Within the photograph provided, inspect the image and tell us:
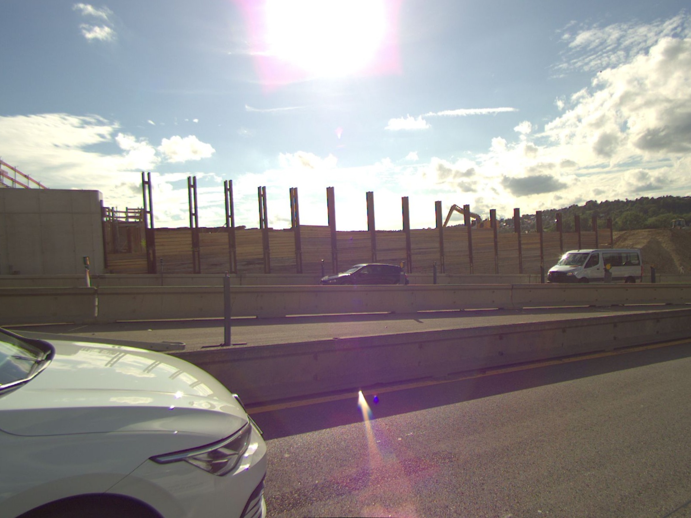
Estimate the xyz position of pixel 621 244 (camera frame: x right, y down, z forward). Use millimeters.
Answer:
(29312, -1474, 44625)

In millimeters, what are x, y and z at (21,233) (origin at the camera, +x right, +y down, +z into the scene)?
(-14697, -1121, 19579)

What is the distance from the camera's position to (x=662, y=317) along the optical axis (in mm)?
8644

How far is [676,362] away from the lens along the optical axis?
6460 millimetres

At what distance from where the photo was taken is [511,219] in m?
37.0

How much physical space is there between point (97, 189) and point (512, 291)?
19.9 m

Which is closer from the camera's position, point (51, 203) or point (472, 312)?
point (472, 312)

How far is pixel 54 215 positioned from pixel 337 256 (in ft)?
49.2

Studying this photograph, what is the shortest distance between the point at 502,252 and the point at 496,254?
2.40 feet

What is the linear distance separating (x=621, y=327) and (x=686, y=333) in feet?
7.94

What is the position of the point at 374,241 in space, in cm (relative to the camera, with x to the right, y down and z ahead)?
(196, -110, 2875)

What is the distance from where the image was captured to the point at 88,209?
20929 millimetres

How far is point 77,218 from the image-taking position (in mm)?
20679

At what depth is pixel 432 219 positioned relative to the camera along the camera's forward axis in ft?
105

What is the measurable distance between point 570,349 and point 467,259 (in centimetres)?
2719

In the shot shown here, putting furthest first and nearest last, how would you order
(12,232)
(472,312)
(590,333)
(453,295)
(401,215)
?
1. (401,215)
2. (12,232)
3. (453,295)
4. (472,312)
5. (590,333)

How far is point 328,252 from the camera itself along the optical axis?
26.9 m

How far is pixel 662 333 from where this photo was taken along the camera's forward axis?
844 centimetres

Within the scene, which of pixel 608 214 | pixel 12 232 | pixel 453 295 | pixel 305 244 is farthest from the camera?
pixel 608 214

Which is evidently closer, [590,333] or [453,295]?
[590,333]

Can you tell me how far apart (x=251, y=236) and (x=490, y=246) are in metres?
20.3

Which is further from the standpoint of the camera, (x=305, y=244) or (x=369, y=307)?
(x=305, y=244)

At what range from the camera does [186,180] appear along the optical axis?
74.0ft
